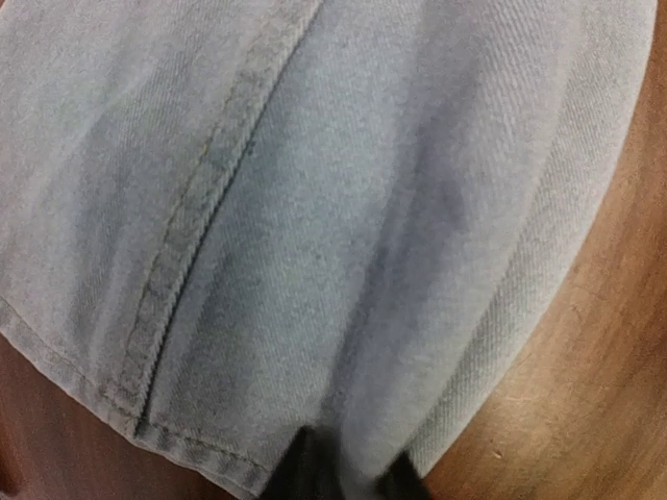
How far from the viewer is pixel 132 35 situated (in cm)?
8.6

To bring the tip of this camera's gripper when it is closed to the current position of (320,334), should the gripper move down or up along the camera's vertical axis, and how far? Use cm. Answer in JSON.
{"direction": "up", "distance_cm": 3.2}

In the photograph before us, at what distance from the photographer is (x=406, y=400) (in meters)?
0.086

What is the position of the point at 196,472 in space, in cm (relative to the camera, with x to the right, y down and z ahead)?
(-6.2, 9.1, 12.3)

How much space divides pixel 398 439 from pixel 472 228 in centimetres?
5.9

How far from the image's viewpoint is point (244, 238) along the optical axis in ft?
0.309

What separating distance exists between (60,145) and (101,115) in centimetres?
2.1

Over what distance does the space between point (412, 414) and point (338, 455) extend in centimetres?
2.7

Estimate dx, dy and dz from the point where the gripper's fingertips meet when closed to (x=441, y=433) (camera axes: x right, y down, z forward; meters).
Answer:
(0.029, -0.001, 0.000)

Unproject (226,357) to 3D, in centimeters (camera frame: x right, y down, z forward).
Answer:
(-3.5, 2.9, 9.8)

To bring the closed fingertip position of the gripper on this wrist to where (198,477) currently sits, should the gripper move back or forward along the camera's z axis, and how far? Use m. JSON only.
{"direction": "forward", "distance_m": 0.030}

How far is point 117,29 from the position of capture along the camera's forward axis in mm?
85

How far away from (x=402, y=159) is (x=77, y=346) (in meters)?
0.127

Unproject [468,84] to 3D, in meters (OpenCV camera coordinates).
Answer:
(0.032, -0.044, 0.077)

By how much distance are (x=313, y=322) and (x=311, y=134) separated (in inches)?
2.00

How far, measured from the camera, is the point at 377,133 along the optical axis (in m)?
0.087

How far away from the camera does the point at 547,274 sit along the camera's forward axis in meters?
0.085

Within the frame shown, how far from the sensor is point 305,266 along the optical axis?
94mm

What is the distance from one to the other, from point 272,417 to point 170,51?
0.386 ft

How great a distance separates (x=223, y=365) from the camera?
9.9cm

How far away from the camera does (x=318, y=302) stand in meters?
0.095

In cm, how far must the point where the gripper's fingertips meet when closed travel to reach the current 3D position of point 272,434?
2.4
